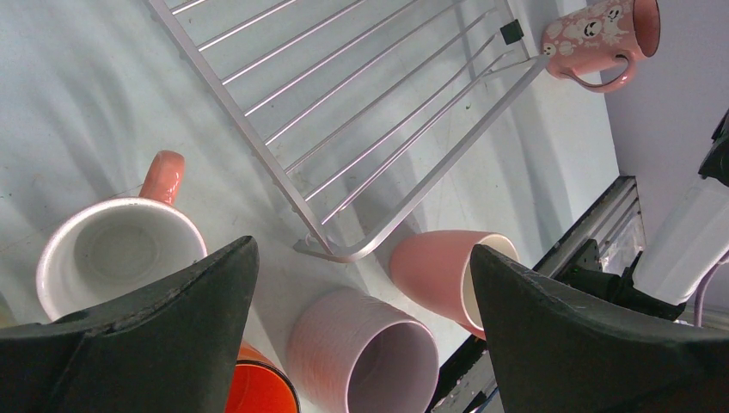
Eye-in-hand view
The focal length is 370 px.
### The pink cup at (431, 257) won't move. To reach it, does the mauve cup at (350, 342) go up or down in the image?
up

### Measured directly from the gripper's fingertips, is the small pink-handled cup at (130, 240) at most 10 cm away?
nope

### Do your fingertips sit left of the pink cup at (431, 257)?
yep

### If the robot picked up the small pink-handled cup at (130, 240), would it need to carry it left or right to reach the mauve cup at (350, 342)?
right

